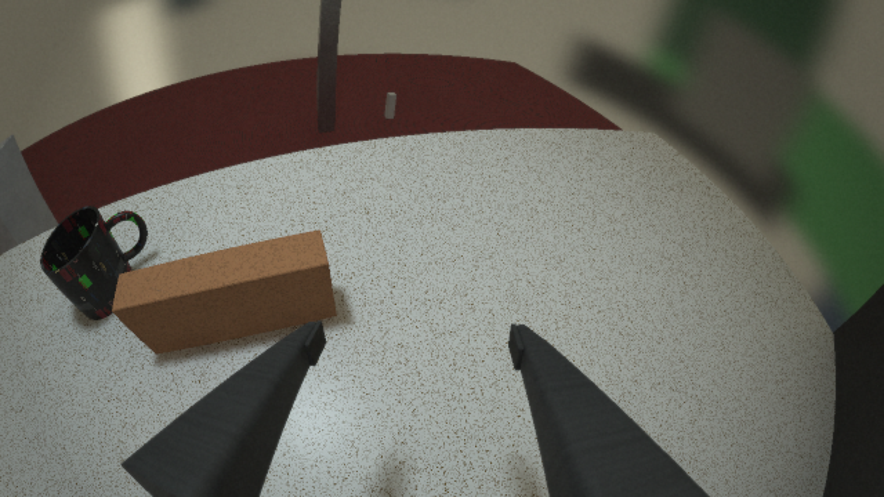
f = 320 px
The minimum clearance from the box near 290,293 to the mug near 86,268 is 6.2 cm.
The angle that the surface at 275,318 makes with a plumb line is 0 deg.
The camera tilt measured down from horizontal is 46 deg.
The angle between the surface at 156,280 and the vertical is 90 deg.
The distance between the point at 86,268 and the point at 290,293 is 21.8 cm.
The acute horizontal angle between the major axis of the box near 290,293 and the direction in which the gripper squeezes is 25 deg.
